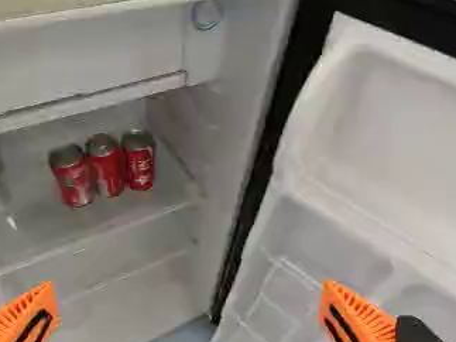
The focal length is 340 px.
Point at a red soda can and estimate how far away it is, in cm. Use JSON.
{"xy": [105, 153], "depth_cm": 54.5}
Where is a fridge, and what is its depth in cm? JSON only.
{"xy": [370, 132], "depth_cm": 31.5}
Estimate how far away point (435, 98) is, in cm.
26.4
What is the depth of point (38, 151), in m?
0.675
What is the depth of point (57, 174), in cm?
53.7
